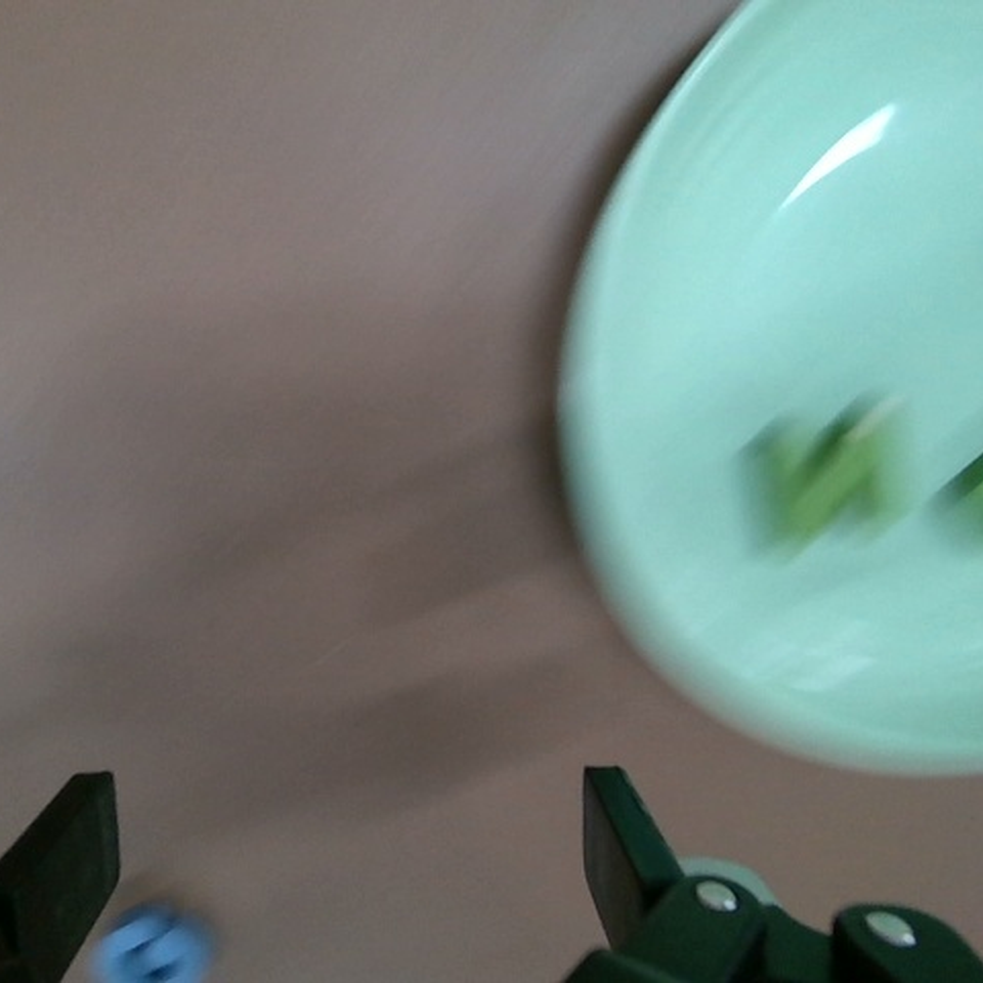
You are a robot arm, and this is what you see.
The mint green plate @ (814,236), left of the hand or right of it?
Right
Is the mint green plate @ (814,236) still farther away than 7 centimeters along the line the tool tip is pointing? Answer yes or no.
No
